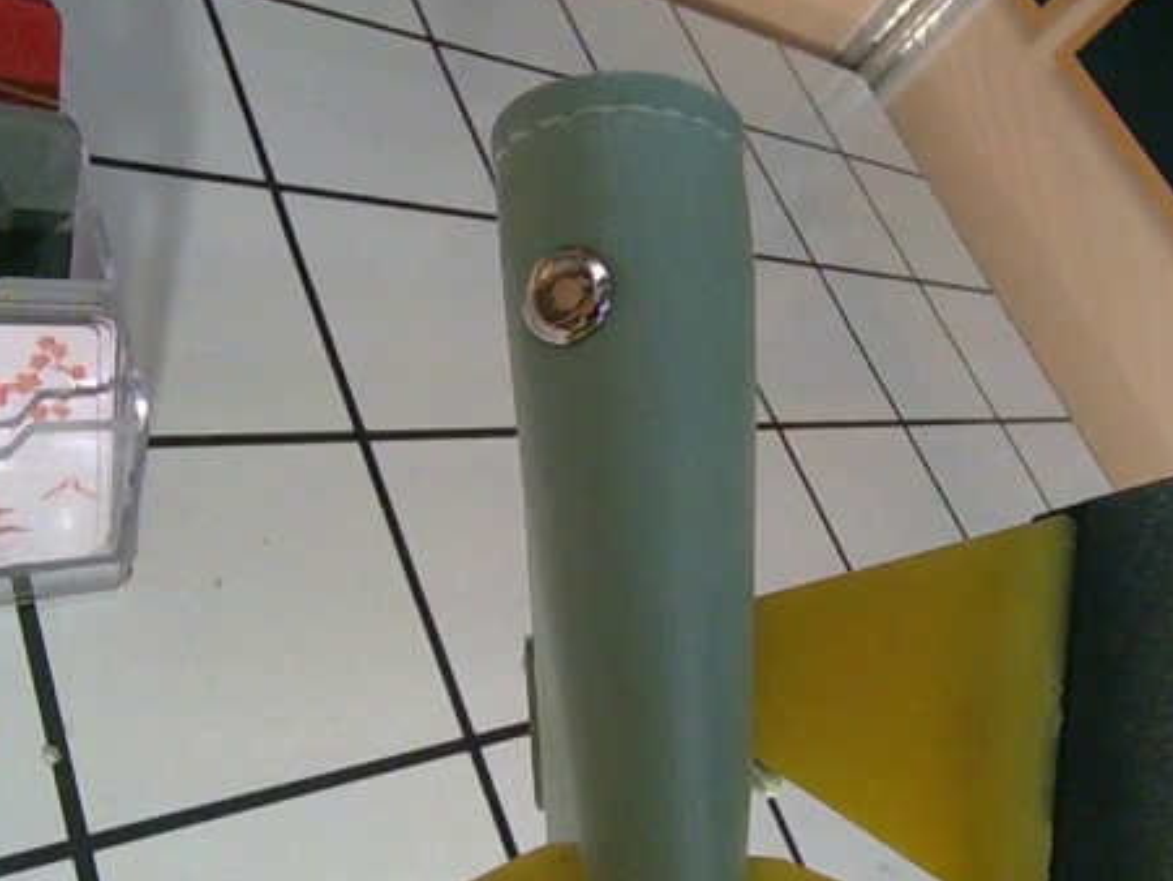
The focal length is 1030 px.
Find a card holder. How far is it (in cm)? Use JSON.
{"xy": [639, 556], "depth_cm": 6.9}
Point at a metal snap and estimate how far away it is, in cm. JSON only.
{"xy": [569, 293], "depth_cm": 7.0}
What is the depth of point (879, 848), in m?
0.358
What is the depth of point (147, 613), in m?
0.250
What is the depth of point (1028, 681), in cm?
8.7
